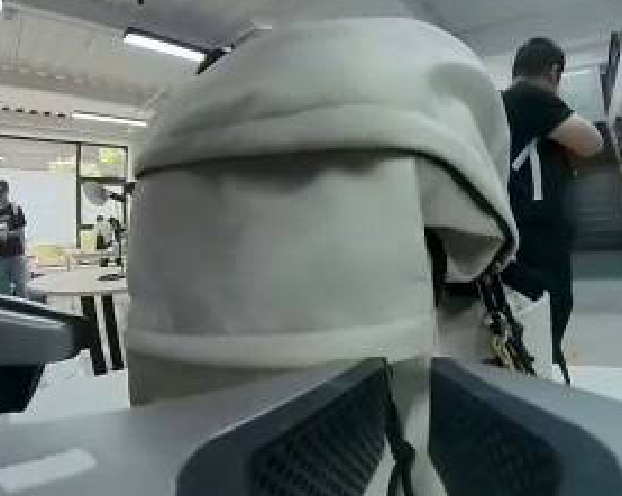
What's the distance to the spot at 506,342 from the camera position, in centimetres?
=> Approximately 21.1cm
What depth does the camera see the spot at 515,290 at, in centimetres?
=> Approximately 23.6cm
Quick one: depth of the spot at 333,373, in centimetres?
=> Approximately 10.3cm
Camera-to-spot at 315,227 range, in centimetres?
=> Approximately 16.5cm
